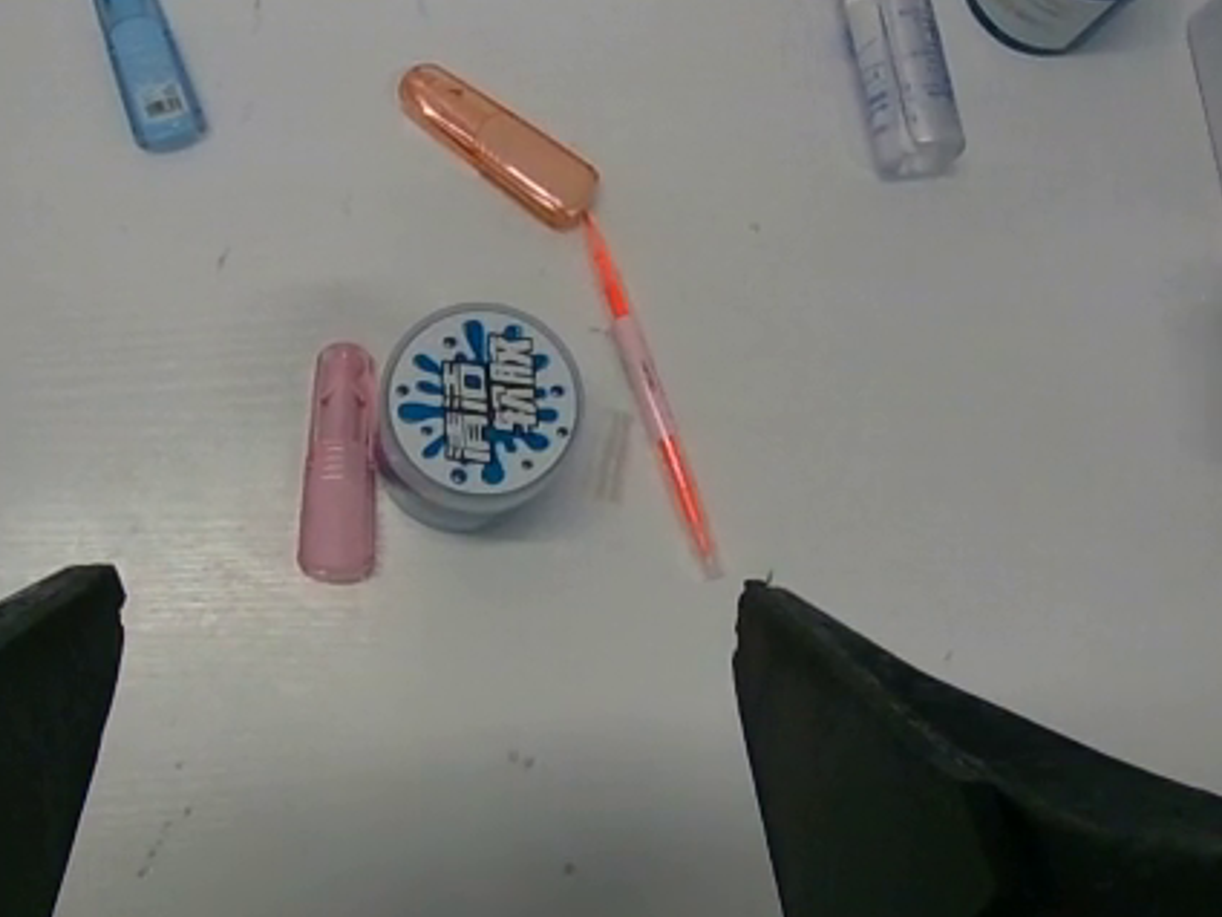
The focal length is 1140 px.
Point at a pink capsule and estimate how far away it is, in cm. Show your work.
Position in the image: (338, 457)
Opposite edges: (336, 584), (343, 344)
Apparent size = sqrt((343 - 336)^2 + (584 - 344)^2) = 240 px
Actual size: about 8.5 cm
Depth = focal length * actual size / apparent size = 1140 * 8.5 / 240 = 40.4 cm
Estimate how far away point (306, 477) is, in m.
0.399
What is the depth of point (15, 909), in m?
0.117
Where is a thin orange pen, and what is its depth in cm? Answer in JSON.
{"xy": [655, 390], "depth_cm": 42.1}
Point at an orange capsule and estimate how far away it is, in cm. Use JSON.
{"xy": [497, 142], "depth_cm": 42.1}
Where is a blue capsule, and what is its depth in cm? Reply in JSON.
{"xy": [145, 47], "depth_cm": 41.3}
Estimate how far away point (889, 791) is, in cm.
9.3
